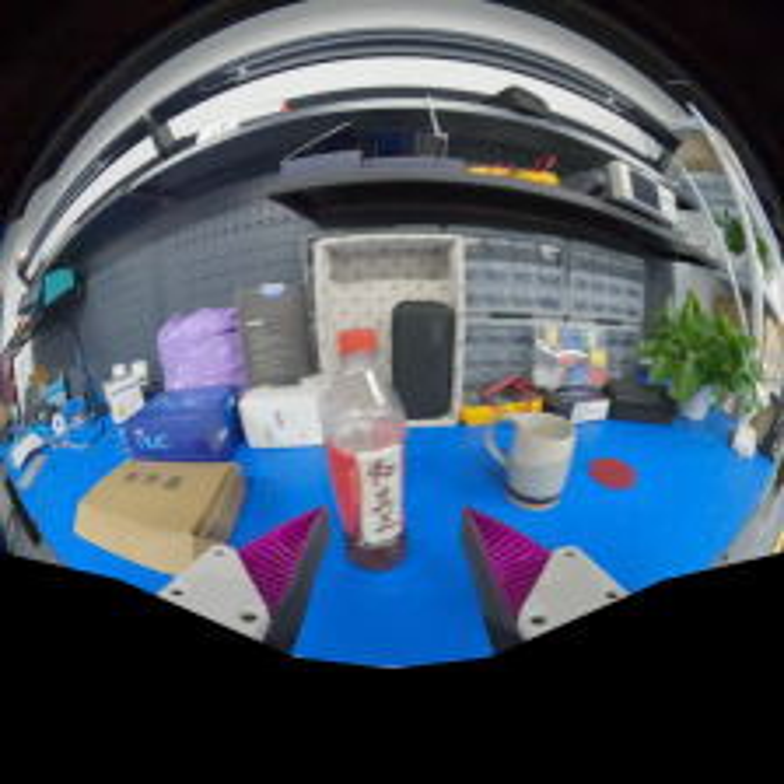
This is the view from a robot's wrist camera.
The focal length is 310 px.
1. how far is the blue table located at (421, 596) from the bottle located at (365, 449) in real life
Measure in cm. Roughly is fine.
Approximately 16 cm.
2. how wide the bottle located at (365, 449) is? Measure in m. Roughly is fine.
Looks like 0.06 m.
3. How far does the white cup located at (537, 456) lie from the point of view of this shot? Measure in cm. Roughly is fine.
31 cm from the camera.
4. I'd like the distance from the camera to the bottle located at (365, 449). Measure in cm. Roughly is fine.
It's about 21 cm away.
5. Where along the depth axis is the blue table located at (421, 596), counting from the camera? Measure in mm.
Roughly 237 mm from the viewpoint.
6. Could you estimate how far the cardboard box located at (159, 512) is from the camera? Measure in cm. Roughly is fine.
Approximately 24 cm.
